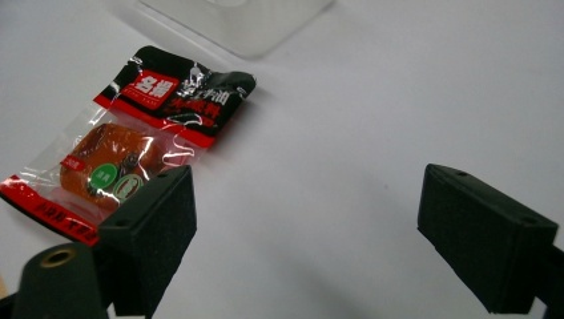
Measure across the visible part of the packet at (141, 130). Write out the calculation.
True span ≈ 15.4 cm
Edge pixels: (44, 224), (206, 68)
Apparent span = sqrt((206 - 44)^2 + (224 - 68)^2) = 225 px
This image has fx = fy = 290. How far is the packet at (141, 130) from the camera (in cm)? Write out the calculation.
Distance = focal length * true span / apparent span = 290 * 15.4 / 225 = 19.8 cm
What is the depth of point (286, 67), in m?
0.25
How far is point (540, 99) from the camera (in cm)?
20.4
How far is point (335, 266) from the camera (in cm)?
15.9
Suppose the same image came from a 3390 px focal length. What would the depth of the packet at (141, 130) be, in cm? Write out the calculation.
Distance = focal length * true span / apparent span = 3390 * 15.4 / 225 = 232.0 cm
